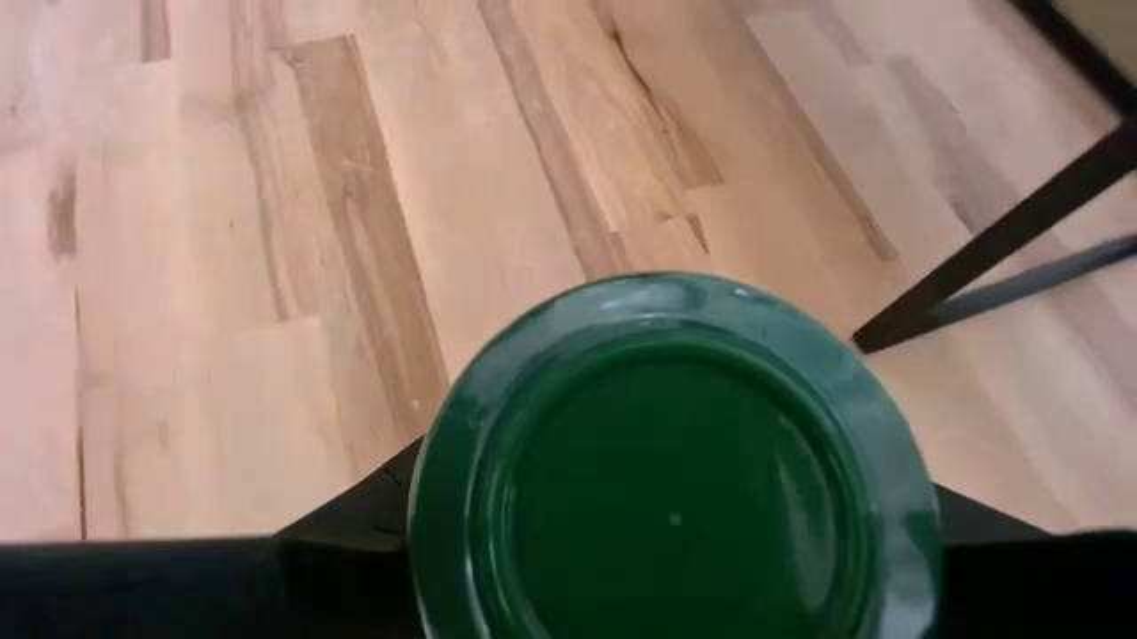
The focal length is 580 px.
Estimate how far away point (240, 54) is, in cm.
29.7
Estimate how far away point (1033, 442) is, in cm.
24.2
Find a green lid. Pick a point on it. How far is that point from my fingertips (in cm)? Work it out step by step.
Where the fingertips would meet: pixel (621, 419), depth ≈ 10.9 cm
Green lid: pixel (672, 487), depth ≈ 5.2 cm
Forward = object depth - fingertip depth = 5.2 - 10.9 = -5.7 cm
Right of the fingertips ≈ -0.1 cm
Down from the fingertips ≈ -0.3 cm
Straight-line distance = √(forward² + right² + down²) = √((-5.7)² + (-0.1)² + (-0.3)²) = 5.7 cm
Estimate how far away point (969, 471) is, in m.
0.234
